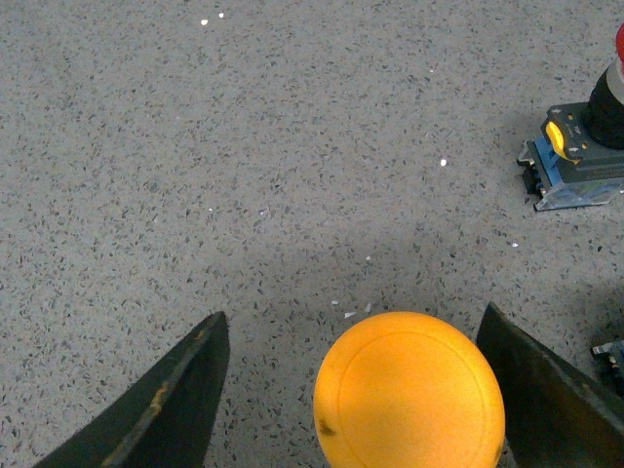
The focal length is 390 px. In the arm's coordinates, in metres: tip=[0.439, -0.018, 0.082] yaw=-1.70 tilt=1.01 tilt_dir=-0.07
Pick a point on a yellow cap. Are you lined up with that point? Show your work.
Yellow cap: pixel (409, 394)
Going straight down, the gripper lands at: (345, 354)
Error right in the image ≈ 0.010 m
Error up in the image ≈ -0.022 m
Image right, in the arm's axes = (cos(yaw), sin(yaw)) = (cos(-1.70), sin(-1.70)) = (-0.129, -0.992)
Image up, in the arm's axes = (-sin(yaw), cos(yaw)) = (0.992, -0.129)
Move = error right × image right + error up × image up = 0.010 × (-0.129, -0.992) + (-0.022) × (0.992, -0.129) = (-0.023, -0.007) m
Goal = tip + move = (0.439, -0.018) + (-0.023, -0.007) = (0.416, -0.025) m
Length of the move = √((-0.023)² + (-0.007)²) = 0.024 m
Lined up (within 0.02 m)? 0.024 ≥ 0.02, so no
